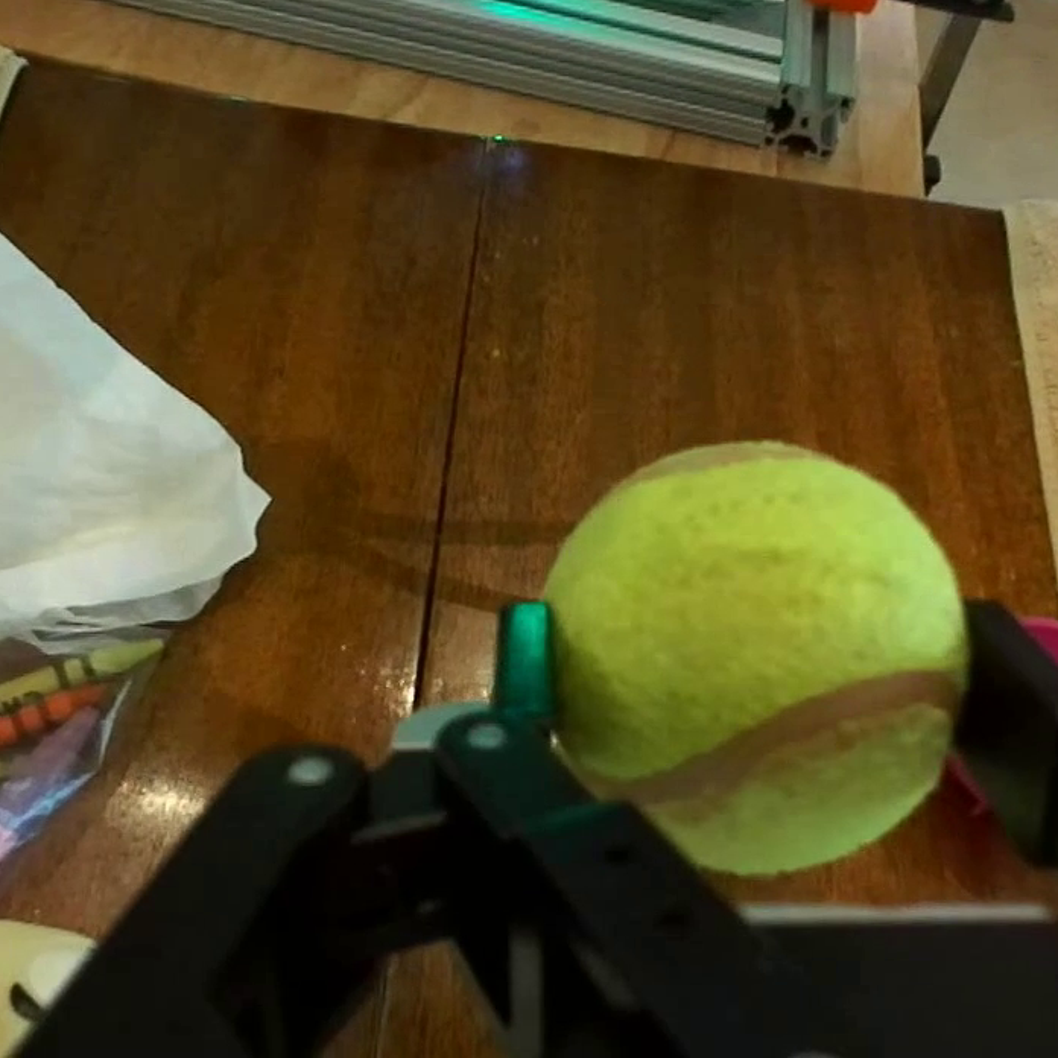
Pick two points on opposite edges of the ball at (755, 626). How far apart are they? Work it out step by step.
True size ≈ 5.8 cm
Opposite edges: (737, 443), (780, 873)
Size in the image = √((780 - 737)² + (873 - 443)²) = 432 px
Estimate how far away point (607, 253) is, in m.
0.424
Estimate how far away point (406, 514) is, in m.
0.345
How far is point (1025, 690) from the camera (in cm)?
13.8
